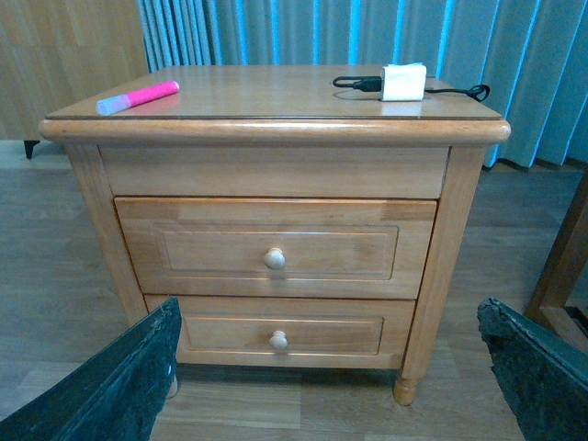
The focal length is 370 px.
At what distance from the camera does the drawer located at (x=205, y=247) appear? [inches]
17.9 in.
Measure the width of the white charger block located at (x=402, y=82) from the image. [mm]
48 mm.
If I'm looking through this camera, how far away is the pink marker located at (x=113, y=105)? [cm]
37.8 cm.
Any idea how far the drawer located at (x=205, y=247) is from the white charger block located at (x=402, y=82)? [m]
0.302 m.
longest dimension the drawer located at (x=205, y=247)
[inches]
14.6 in.
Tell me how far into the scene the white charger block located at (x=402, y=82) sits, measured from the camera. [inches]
16.0 in.
